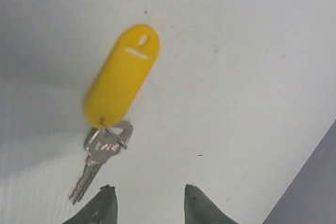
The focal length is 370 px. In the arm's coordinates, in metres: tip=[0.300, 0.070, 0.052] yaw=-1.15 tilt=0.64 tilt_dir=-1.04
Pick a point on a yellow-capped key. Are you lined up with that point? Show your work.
Yellow-capped key: pixel (118, 88)
Going straight down, the gripper lands at: (97, 135)
Offset right in the picture ≈ 0.013 m
Offset up in the picture ≈ 0.024 m
Picture right, in the arm's axes = (cos(yaw), sin(yaw)) = (cos(-1.15), sin(-1.15)) = (0.408, -0.913)
Picture up, in the arm's axes = (-sin(yaw), cos(yaw)) = (0.913, 0.408)
Move = offset right × picture right + offset up × picture up = 0.013 × (0.408, -0.913) + 0.024 × (0.913, 0.408) = (0.027, -0.002) m
New position = tip + move = (0.300, 0.070) + (0.027, -0.002) = (0.327, 0.068) m
Distance to move = √(0.027² + (-0.002)²) = 0.027 m
Lined up (within 0.02 m)? 0.027 ≥ 0.02, so no
